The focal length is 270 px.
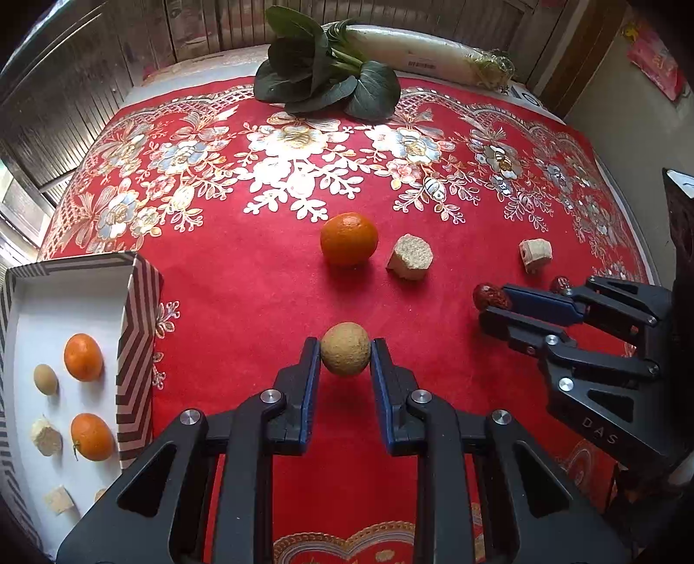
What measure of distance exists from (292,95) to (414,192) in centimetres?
16.9

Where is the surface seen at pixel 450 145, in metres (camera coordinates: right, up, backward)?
(0.107, 0.139, -0.227)

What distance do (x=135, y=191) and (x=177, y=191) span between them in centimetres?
5.1

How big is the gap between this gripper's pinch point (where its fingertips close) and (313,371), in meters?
0.037

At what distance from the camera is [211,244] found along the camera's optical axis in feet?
0.540

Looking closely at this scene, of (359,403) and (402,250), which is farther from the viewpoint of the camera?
(402,250)

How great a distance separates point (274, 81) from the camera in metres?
0.229

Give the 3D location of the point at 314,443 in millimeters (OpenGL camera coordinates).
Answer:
(-16, -87, -127)

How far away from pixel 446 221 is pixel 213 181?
0.186m

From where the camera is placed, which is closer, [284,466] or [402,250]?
[284,466]

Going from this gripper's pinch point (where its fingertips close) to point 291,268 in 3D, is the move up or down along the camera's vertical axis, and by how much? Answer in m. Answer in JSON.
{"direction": "up", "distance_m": 0.044}

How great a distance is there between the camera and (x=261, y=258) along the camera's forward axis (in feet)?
0.539

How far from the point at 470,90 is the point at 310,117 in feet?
0.882

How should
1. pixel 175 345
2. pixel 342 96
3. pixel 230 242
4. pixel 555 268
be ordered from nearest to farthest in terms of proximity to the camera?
pixel 175 345, pixel 230 242, pixel 555 268, pixel 342 96

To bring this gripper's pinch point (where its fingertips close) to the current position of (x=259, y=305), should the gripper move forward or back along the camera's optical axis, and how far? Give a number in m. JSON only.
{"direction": "forward", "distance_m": 0.023}

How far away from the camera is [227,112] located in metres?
0.221

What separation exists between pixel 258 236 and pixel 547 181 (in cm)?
32.1

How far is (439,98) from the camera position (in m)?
0.266

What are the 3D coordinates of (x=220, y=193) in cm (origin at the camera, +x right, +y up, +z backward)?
(-9.3, 6.8, -17.9)

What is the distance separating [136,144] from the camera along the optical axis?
0.654 feet

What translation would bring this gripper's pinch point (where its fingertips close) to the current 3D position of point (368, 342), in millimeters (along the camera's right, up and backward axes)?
(12, 9, 13)

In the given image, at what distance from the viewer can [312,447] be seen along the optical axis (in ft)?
0.413

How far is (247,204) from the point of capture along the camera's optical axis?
0.586 feet

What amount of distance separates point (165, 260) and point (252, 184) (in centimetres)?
8.6

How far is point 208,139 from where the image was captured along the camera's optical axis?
0.665ft

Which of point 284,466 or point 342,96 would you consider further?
point 342,96

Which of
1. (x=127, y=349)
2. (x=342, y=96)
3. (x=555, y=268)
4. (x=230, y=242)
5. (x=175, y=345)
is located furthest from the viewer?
(x=342, y=96)
